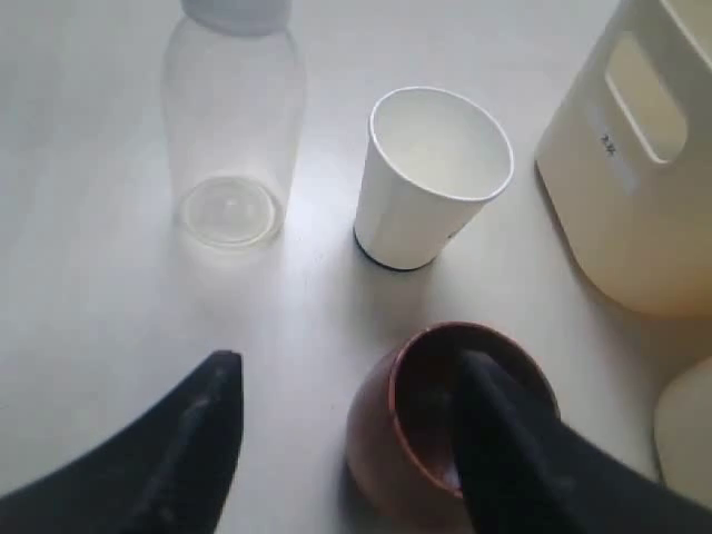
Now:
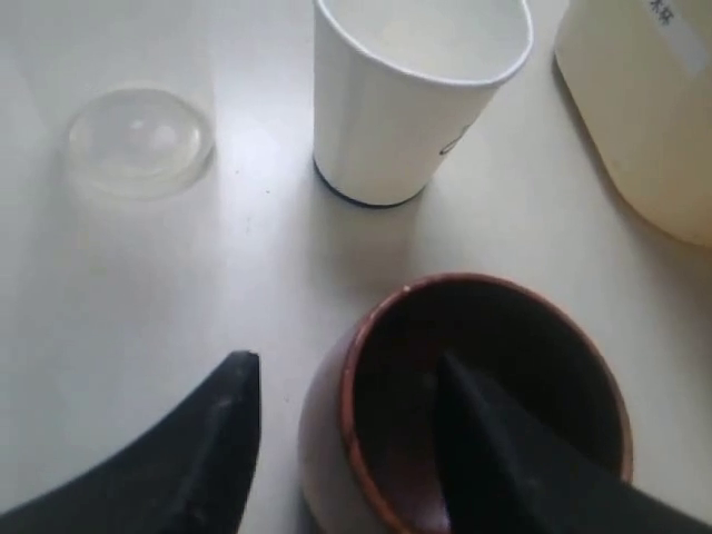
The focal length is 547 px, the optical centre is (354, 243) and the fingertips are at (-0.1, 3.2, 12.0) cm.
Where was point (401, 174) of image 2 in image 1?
[419, 249]
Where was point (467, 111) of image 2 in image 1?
[467, 214]
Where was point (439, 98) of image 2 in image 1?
[449, 206]
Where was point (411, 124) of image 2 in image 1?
[429, 220]
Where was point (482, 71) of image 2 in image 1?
[477, 190]
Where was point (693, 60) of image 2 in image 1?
[629, 183]
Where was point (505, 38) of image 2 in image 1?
[493, 167]
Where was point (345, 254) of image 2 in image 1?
[376, 305]
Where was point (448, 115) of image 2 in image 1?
[454, 216]
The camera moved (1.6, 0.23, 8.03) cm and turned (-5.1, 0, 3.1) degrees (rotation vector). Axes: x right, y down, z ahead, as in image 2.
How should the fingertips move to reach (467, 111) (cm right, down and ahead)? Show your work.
Same point in image 1: (467, 214)
Lens distortion: small
With the camera's turn undone = (467, 214) rotated by (5.1, 0, -3.1) degrees = (465, 159)
Shift in y = 159 - 111 = 48 px
Pixels from centre = 159 - 243 = -84 px
Depth = (focal length × move down - pixels from centre × move ahead) / shift = (547 × 0.23 - (-84) × 8.03) / 48 = (125.81 - (-674.52)) / 48 = 800.33 / 48 = 16.7 cm
Right of the camera = (x - centre x) × depth / focal length = (467 - 354) × 16.7 / 547 = 3.4 cm
Down from the camera = (y - centre y) × depth / focal length = (111 - 243) × 16.7 / 547 = -4.0 cm
From the fingertips = (right, down, depth) - fingertips = (3.4, -4.0, 16.7) - (-0.1, 3.2, 12.0) = (3.5, -7.2, 4.7) cm
Between the fingers? no
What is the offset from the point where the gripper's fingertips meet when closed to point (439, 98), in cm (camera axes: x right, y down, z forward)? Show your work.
Same point in image 1: (449, 206)
Lens distortion: small
With the camera's turn undone = (449, 206) rotated by (5.1, 0, -3.1) degrees = (447, 152)
Shift in y = 152 - 98 = 54 px
Pixels from centre = 152 - 243 = -91 px
Depth = (focal length × move down - pixels from centre × move ahead) / shift = (547 × 0.23 - (-91) × 8.03) / 54 = (125.81 - (-730.73)) / 54 = 856.54 / 54 = 15.9 cm
Right of the camera = (x - centre x) × depth / focal length = (439 - 354) × 15.9 / 547 = 2.5 cm
Down from the camera = (y - centre y) × depth / focal length = (98 - 243) × 15.9 / 547 = -4.2 cm
From the fingertips = (right, down, depth) - fingertips = (2.5, -4.2, 15.9) - (-0.1, 3.2, 12.0) = (2.6, -7.4, 3.9) cm
Between the fingers? no
